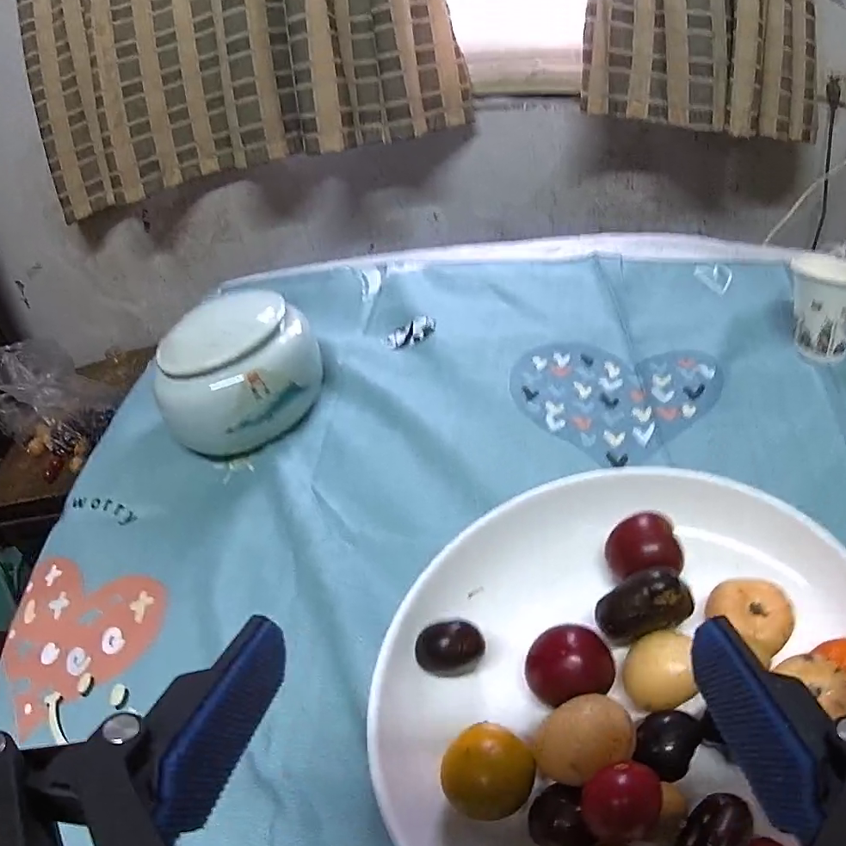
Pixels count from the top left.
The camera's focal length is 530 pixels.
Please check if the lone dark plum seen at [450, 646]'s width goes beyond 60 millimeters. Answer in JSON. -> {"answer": false}
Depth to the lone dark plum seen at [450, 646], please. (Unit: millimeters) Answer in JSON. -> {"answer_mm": 227}
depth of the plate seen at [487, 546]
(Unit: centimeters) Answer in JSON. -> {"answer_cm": 26.6}
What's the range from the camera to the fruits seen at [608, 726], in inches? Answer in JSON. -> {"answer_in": 7.0}
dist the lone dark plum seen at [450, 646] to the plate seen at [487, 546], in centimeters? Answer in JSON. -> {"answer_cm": 5.8}
